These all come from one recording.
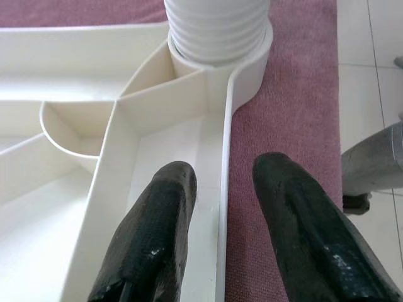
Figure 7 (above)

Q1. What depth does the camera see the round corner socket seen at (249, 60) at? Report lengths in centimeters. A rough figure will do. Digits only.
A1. 13

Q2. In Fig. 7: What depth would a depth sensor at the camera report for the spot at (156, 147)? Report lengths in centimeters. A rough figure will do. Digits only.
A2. 16

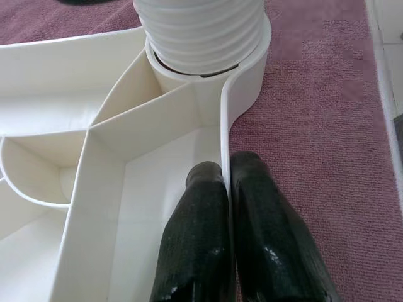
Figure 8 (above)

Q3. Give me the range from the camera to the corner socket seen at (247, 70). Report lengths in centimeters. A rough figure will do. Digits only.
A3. 11

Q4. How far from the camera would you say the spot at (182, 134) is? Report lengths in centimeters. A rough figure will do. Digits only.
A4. 14

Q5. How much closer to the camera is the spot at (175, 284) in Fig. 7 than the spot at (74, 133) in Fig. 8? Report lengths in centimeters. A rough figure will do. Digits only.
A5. 6

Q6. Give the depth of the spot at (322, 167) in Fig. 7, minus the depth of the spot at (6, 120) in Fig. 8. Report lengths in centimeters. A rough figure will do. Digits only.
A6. -5

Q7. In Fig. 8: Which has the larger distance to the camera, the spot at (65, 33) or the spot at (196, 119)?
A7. spot at (65, 33)

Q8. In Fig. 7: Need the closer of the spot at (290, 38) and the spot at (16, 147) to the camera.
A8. spot at (16, 147)

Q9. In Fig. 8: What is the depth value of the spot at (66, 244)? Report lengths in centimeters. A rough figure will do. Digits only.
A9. 9

